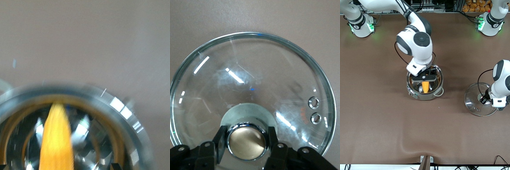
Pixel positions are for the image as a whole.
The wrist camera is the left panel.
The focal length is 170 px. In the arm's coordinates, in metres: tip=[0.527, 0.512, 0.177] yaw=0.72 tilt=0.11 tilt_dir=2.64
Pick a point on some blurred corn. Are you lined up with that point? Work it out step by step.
Blurred corn: at (57, 151)
Going straight down, the gripper lands at: (61, 160)
Offset right in the image ≈ -0.005 m
Offset up in the image ≈ 0.008 m
Image right, in the arm's axes = (cos(yaw), sin(yaw)) = (cos(0.72), sin(0.72)) = (0.752, 0.659)
Image up, in the arm's axes = (-sin(yaw), cos(yaw)) = (-0.659, 0.752)
Move = offset right × image right + offset up × image up = -0.005 × (0.752, 0.659) + 0.008 × (-0.659, 0.752) = (-0.009, 0.003) m
New position = tip + move = (0.527, 0.512) + (-0.009, 0.003) = (0.518, 0.515) m
Length of the move = √((-0.009)² + 0.003²) = 0.009 m
Lined up (within 0.02 m)? 0.009 < 0.02, so yes
